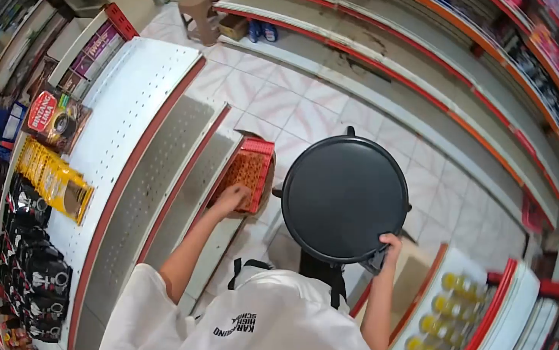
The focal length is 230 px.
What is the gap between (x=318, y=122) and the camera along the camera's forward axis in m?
1.525

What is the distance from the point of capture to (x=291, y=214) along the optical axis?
51.7 cm

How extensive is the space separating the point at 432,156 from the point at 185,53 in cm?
169.4

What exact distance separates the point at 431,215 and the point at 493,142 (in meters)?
0.716

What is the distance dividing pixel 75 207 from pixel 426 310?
3.475 ft

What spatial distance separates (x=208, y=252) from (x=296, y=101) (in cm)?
112.4

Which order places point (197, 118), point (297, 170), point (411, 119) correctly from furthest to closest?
point (411, 119), point (197, 118), point (297, 170)

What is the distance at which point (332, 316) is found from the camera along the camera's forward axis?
347mm

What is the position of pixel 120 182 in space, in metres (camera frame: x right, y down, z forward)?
(-0.321, 0.007, 0.394)

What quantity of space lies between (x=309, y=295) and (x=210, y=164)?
2.087ft

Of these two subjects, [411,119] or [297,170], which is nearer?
[297,170]

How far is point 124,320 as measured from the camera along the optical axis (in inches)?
7.36

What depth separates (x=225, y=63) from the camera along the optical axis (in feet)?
5.299

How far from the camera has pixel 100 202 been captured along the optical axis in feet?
1.231

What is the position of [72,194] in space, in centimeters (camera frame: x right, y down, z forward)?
(-45.6, 2.8, 36.2)

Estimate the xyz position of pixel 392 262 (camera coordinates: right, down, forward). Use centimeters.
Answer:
(26.5, 19.8, 47.1)

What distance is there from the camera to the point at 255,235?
1.356 meters

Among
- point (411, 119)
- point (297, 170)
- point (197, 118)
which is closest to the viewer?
point (297, 170)

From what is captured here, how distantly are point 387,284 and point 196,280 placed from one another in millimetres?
990

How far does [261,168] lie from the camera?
3.814ft

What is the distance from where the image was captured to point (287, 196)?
20.58 inches

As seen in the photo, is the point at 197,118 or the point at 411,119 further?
the point at 411,119
